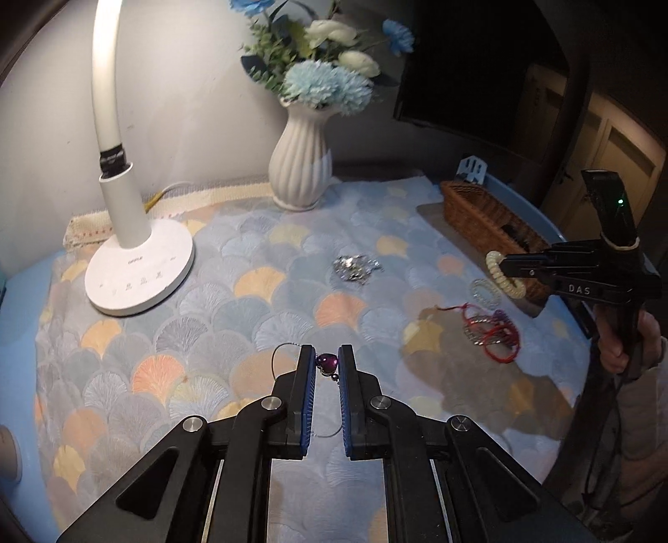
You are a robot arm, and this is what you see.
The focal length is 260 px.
[request] Can you tell how far the spot at (490, 326) is from the camera? [cm]
[reply] 28.0 centimetres.
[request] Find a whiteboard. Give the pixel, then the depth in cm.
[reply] Not in view.
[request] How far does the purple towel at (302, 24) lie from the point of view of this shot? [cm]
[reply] Not found.
[request] Work out how far the spot at (224, 191) is from the camera's viewpoint. [cm]
[reply] 36.5 centimetres.
[request] I want to know how far the cloth at (251, 301) is from the camera. [cm]
[reply] 25.8 centimetres.
